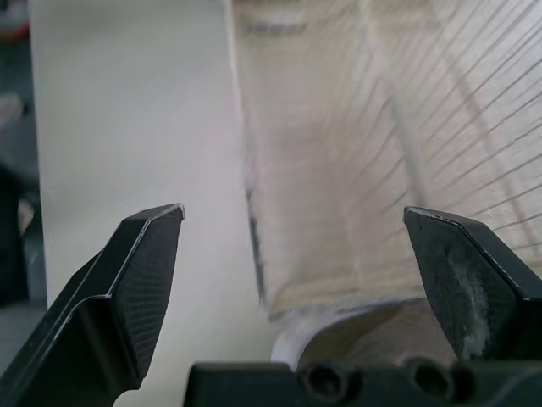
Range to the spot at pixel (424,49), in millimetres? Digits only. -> 283
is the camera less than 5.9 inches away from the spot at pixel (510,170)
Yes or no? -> no
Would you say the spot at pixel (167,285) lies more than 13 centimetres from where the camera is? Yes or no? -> no
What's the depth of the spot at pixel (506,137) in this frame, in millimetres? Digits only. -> 256
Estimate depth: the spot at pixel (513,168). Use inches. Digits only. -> 9.8
